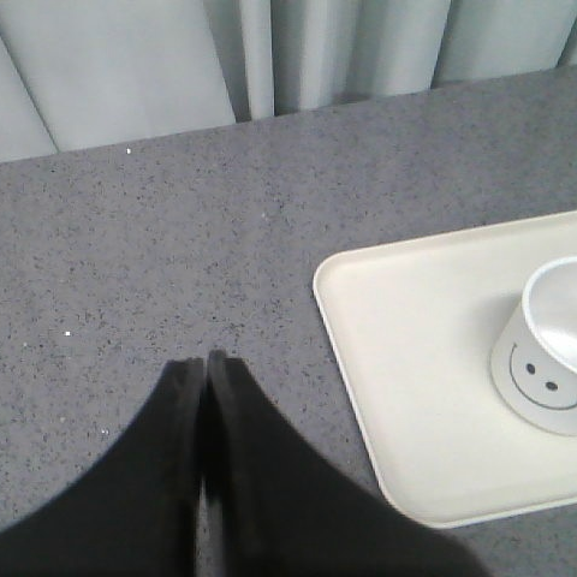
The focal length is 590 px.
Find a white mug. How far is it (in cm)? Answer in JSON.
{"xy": [541, 349], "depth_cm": 34.9}
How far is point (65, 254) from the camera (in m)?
0.54
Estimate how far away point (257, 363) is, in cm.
45.7
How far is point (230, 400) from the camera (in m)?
0.10
